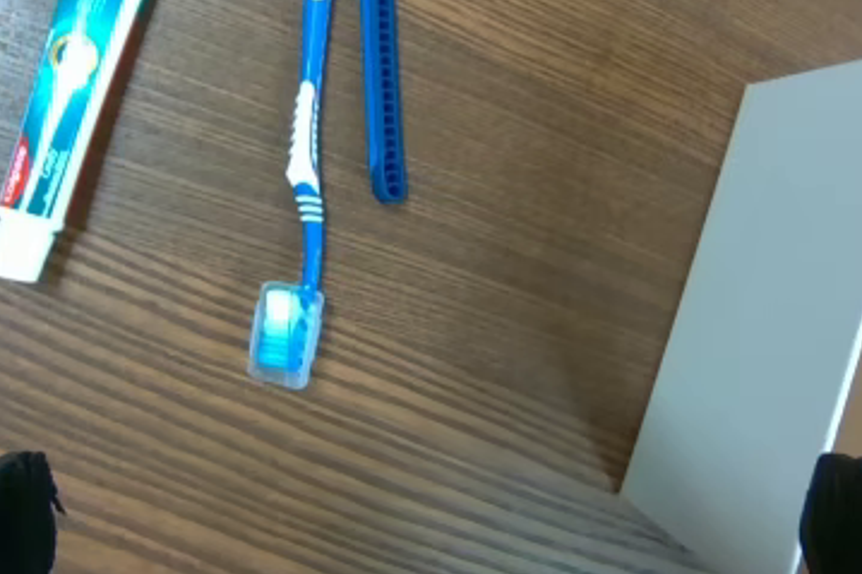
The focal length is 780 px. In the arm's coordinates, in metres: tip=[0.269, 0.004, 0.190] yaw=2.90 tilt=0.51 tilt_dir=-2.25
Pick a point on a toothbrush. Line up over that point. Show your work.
Toothbrush: pixel (291, 308)
Going straight down, the gripper lands at: (307, 308)
Error right in the picture ≈ -0.006 m
Error up in the picture ≈ 0.001 m
Picture right, in the arm's axes = (cos(yaw), sin(yaw)) = (cos(2.90), sin(2.90)) = (-0.971, 0.239)
Picture up, in the arm's axes = (-sin(yaw), cos(yaw)) = (-0.239, -0.971)
Move = error right × picture right + error up × picture up = -0.006 × (-0.971, 0.239) + 0.001 × (-0.239, -0.971) = (0.006, -0.002) m
Goal = tip + move = (0.269, 0.004) + (0.006, -0.002) = (0.275, 0.002) m
Length of the move = √(0.006² + (-0.002)²) = 0.006 m
Lined up before the move (within 0.02 m)? 0.006 < 0.02, so yes
